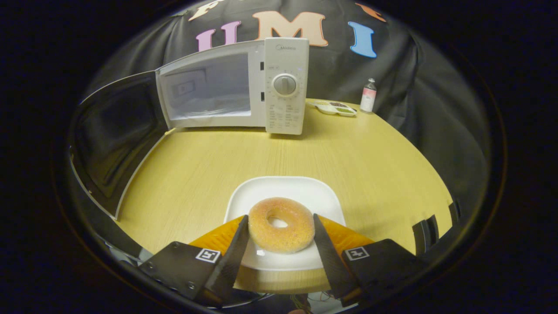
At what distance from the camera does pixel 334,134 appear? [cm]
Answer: It's roughly 32.9 cm from the lens.
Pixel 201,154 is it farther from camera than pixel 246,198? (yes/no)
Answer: yes
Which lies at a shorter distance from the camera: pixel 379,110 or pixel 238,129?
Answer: Going with pixel 238,129.
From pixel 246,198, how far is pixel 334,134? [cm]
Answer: About 27.1 cm apart.
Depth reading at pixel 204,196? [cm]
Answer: Looks like 17.9 cm.
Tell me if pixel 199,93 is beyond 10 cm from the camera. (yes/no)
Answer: yes
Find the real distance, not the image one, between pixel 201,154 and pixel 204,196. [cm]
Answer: About 11.8 cm apart.
